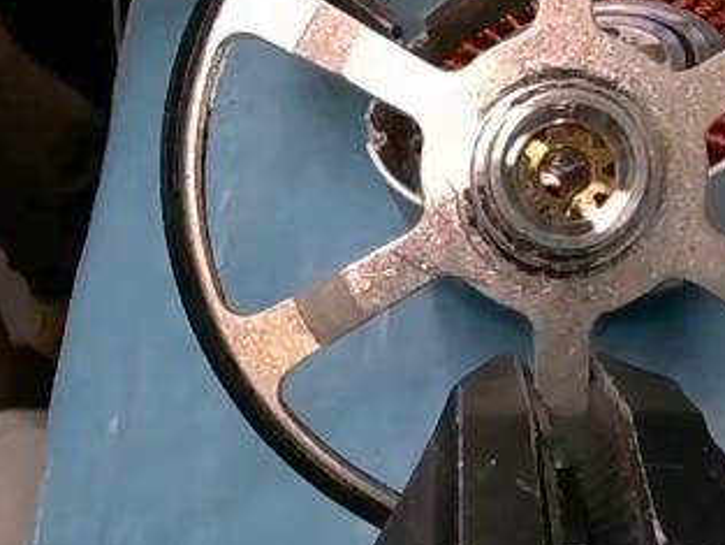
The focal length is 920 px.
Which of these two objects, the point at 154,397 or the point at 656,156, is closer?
the point at 656,156

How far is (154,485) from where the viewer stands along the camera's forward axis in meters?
0.20

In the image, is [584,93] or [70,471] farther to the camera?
[70,471]

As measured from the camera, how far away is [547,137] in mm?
90

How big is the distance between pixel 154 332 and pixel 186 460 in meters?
0.04

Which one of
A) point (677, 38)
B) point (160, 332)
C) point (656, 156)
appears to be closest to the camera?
point (656, 156)

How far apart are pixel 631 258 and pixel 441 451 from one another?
0.03 metres

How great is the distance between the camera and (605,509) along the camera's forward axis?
7.6 centimetres

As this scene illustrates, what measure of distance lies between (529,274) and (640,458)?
0.082ft

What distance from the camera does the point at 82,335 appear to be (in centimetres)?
23.7

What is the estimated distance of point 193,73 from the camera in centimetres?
9.4

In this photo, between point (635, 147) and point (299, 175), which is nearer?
point (635, 147)

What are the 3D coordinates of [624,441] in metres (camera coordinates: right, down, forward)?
(0.022, 0.014, 0.075)

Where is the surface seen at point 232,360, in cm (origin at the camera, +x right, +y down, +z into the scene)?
(-1.3, 0.9, 9.4)

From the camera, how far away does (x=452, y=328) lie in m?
0.19

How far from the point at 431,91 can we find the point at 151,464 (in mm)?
135

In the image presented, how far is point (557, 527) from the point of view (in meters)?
0.07

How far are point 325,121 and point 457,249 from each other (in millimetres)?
165

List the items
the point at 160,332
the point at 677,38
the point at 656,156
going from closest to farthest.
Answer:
the point at 656,156, the point at 677,38, the point at 160,332

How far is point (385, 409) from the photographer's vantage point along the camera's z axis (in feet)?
0.61

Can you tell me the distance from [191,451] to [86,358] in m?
0.05

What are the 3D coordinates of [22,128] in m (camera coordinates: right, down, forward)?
(-0.339, -0.142, 0.962)

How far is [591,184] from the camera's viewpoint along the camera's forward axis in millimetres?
90
